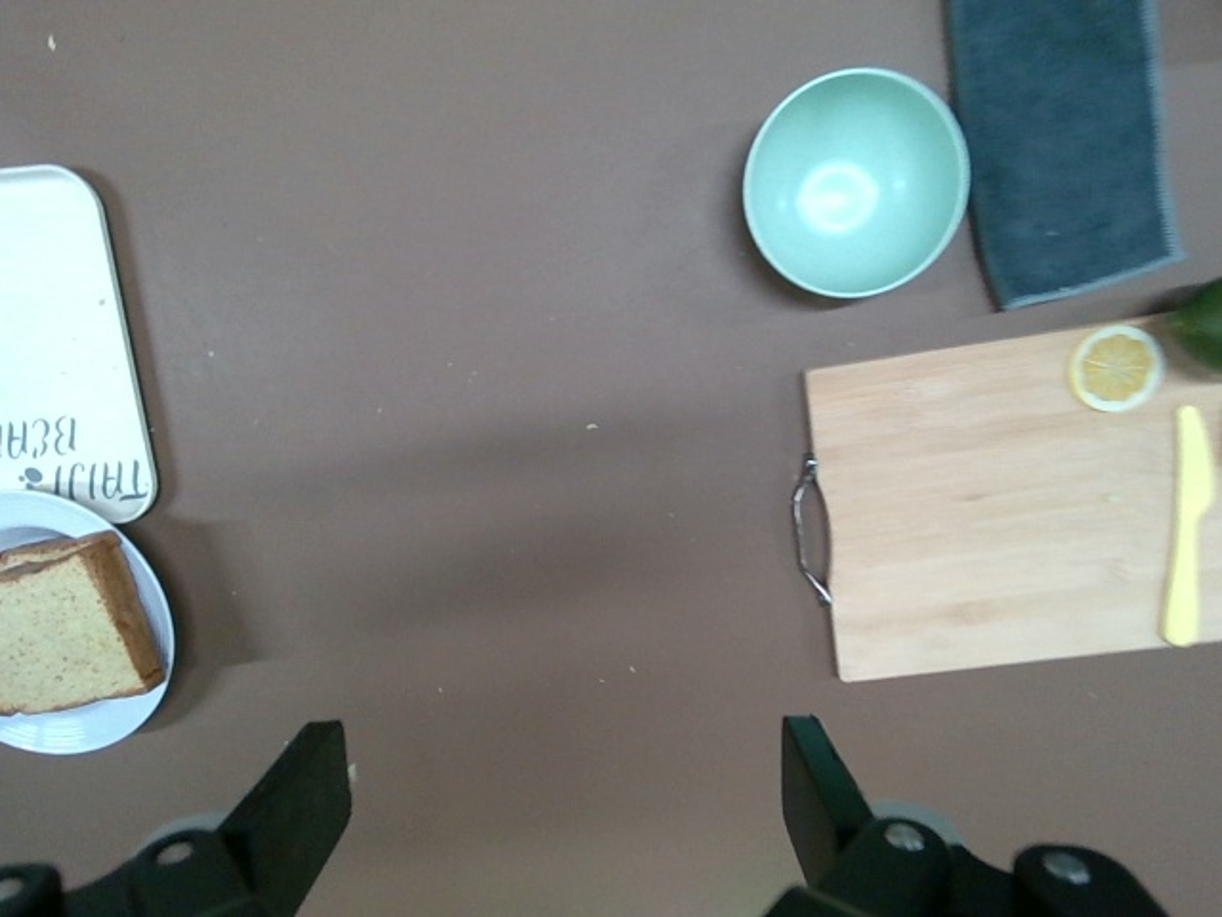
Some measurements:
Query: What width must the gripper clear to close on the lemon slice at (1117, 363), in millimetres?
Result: The real width of the lemon slice at (1117, 363) is roughly 61 millimetres.
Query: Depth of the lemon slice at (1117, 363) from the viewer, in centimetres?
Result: Looking through the camera, the lemon slice at (1117, 363) is about 49.6 centimetres away.
